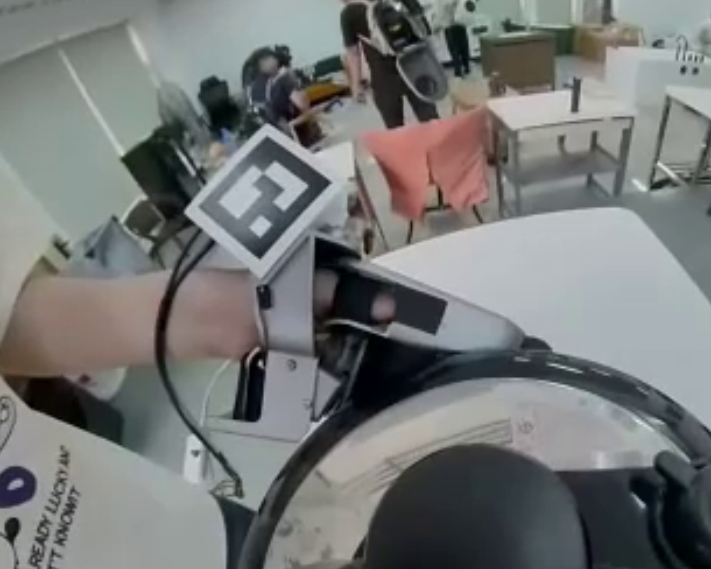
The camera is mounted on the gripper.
Input: Which one is closer up, pixel <222, 348> or pixel <514, 549>? Reply in plain English.
Output: Weighing pixel <222, 348> against pixel <514, 549> for camera distance, the nearer is pixel <514, 549>.
Input: Can you see whether pixel <486, 532> or pixel <210, 134> is farther from the camera? Reply in plain English.
Output: Depth comparison of pixel <486, 532> and pixel <210, 134>: the farther is pixel <210, 134>.
Input: What's the camera depth reading for pixel <297, 124>? Reply in plain English.
Output: Relative to the camera, pixel <297, 124> sits at a depth of 3.333 m.
Input: Pixel <651, 171>: how much farther than pixel <460, 474>? Reply in plain English.
Output: Relative to pixel <460, 474>, pixel <651, 171> is further back by 1.937 m.
Input: Give an estimate of the distance between pixel <210, 134> and pixel <651, 171>. Reply in plain English.
Output: The Euclidean distance from pixel <210, 134> to pixel <651, 171> measures 5.071 m.
